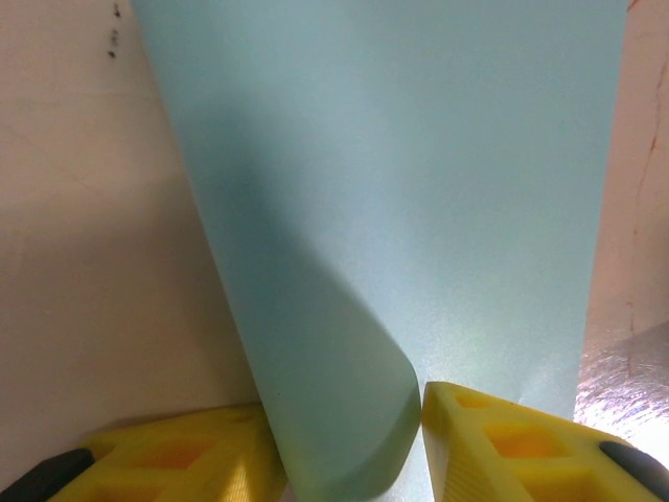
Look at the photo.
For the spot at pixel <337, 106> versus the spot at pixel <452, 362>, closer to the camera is the spot at pixel <337, 106>.
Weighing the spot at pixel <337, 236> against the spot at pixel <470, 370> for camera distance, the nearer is the spot at pixel <337, 236>.
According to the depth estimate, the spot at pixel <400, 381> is 89 mm from the camera.
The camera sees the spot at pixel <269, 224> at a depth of 67 mm.
